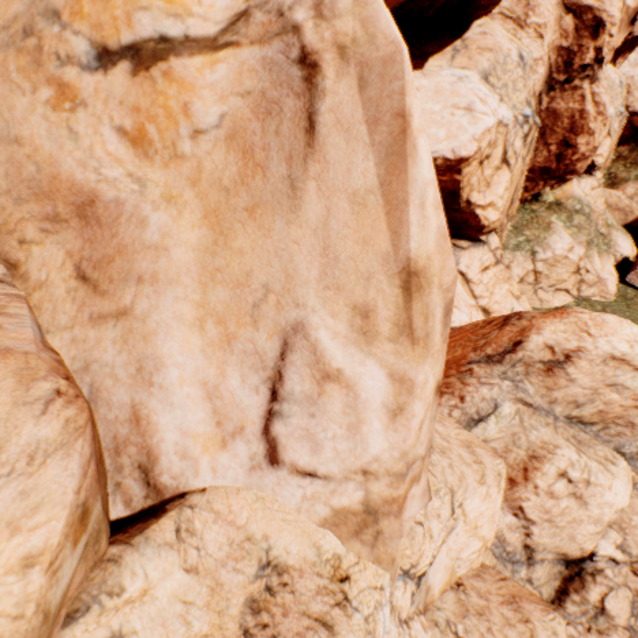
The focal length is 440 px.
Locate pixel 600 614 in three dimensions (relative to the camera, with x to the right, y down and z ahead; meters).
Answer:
(4.96, 5.18, 7.95)

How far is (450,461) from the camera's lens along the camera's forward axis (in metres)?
4.28

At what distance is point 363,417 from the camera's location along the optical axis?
336 centimetres

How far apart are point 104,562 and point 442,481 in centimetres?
278

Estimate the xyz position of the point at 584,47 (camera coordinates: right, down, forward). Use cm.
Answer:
(948, -974, 1507)

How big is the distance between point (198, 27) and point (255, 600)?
458cm

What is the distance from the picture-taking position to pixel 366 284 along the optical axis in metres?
3.27

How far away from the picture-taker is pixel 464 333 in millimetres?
9830

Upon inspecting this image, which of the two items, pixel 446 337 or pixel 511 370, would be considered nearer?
pixel 446 337

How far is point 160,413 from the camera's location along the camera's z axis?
3.62m

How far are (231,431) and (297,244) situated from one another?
1.57 meters

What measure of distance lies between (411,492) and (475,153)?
8559 millimetres

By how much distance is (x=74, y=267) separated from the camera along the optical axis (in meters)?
4.06

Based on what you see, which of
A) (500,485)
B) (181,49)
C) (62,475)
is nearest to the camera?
(62,475)

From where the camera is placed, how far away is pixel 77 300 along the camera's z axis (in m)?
4.00

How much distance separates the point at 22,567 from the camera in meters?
2.22

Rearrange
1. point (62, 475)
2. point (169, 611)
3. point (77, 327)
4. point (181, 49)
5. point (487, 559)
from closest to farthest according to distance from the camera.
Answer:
point (62, 475), point (169, 611), point (181, 49), point (77, 327), point (487, 559)

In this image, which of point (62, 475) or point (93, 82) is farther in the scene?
point (93, 82)

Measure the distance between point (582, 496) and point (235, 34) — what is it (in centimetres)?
844

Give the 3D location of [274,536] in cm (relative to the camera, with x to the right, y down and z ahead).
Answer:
(-34, 168, 349)

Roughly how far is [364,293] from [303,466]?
1441 mm

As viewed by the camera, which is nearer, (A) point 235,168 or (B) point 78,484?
(B) point 78,484

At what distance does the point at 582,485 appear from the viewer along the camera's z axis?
748 centimetres
